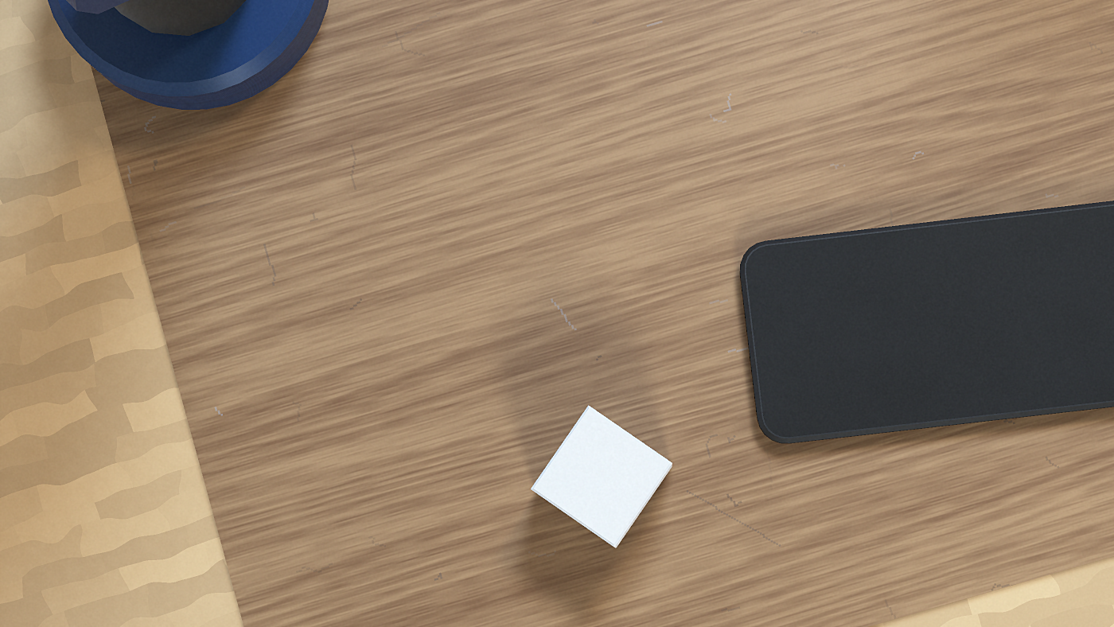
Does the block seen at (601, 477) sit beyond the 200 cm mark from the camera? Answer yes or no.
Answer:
no
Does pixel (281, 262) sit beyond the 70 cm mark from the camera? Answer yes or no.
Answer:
yes
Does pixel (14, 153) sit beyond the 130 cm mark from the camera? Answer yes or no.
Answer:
no
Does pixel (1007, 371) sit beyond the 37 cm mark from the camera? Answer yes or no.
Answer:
yes
